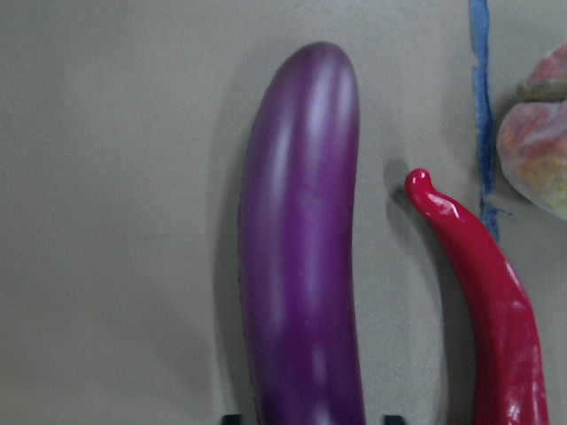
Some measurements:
[request] How much farther from the viewer is the surface at (104, 172) than the eggplant located at (302, 248)?
1. 4.5 centimetres
2. 2.5 centimetres
[reply] 2
[request] How much farther from the viewer is the surface at (40, 302) than the surface at (304, 375)?
1. 1.5 centimetres
2. 2.5 centimetres
3. 4.2 centimetres
[reply] 2
[request] Camera-to-surface at (120, 16) range?
1. 16.6 centimetres
2. 28.2 centimetres
[reply] 1
[request] What's the camera's distance to the surface at (250, 161)?
1. 15.3 centimetres
2. 10.0 centimetres
[reply] 1
[request] Say the depth of the surface at (415, 207).
1. 3.7 centimetres
2. 8.0 centimetres
3. 37.2 centimetres
4. 17.2 centimetres
[reply] 4
[request] Checking: how far is the surface at (108, 25) from my camera right now?
1. 27.9 centimetres
2. 5.8 centimetres
3. 16.5 centimetres
4. 9.8 centimetres
[reply] 3
[request] How far do you reckon the eggplant located at (302, 248) is from the surface at (40, 302)?
1. 3.6 centimetres
2. 6.2 centimetres
3. 10.8 centimetres
[reply] 3
[request] need distance the surface at (304, 375) to the surface at (120, 16)
1. 22.3 centimetres
2. 15.5 centimetres
3. 32.1 centimetres
[reply] 2
